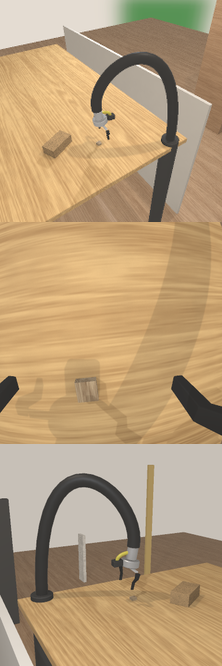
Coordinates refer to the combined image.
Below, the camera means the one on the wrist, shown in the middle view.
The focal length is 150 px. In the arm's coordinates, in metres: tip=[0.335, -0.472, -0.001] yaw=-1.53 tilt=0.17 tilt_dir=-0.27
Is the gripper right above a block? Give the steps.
Block: pixel (86, 390)
Spot straight below the gripper: (93, 359)
Error right in the image ≈ -0.007 m
Error up in the image ≈ -0.028 m
Image right, in the arm's axes = (cos(yaw), sin(yaw)) = (cos(-1.53), sin(-1.53)) = (0.041, -0.999)
Image up, in the arm's axes = (-sin(yaw), cos(yaw)) = (0.999, 0.041)
Move = error right * image right + error up * image up = -0.007 * (0.041, -0.999) + (-0.028) * (0.999, 0.041) = (-0.028, 0.006) m
Goal = tip + move = (0.335, -0.472) + (-0.028, 0.006) = (0.307, -0.466) m
Distance to move = sqrt((-0.028)^2 + 0.006^2) = 0.029 m
Lined up (within 0.02 m)? 0.029 >= 0.02, so no
